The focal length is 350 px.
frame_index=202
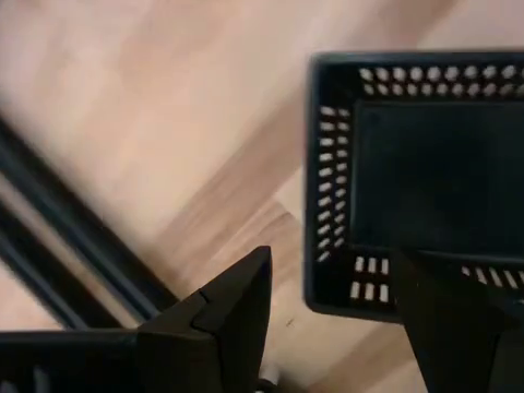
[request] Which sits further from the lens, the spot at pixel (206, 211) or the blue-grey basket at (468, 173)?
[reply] the spot at pixel (206, 211)
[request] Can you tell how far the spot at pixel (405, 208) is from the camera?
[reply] 7.5 inches
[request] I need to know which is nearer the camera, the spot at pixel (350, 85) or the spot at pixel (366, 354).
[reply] the spot at pixel (350, 85)
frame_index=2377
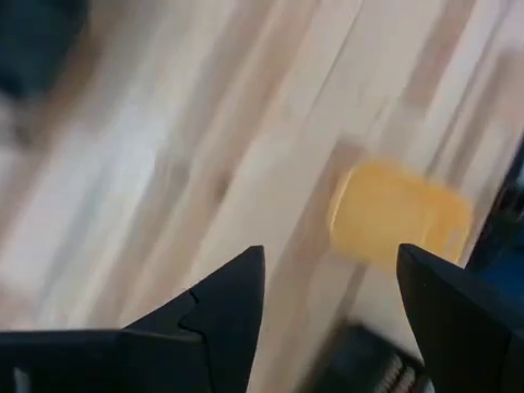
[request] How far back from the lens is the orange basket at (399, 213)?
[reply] 16.9 inches
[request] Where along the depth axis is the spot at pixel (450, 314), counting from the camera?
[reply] 2.8 inches
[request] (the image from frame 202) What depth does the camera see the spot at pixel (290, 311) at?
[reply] 9.1 inches
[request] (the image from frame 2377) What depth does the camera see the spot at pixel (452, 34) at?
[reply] 17.2 inches
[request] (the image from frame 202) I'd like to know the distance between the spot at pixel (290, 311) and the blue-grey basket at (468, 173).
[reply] 5.4 inches
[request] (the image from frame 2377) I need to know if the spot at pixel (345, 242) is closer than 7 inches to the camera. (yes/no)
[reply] no
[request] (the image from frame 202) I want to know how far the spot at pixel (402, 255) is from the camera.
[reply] 3.7 inches
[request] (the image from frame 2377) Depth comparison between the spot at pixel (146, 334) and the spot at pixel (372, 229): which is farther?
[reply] the spot at pixel (372, 229)
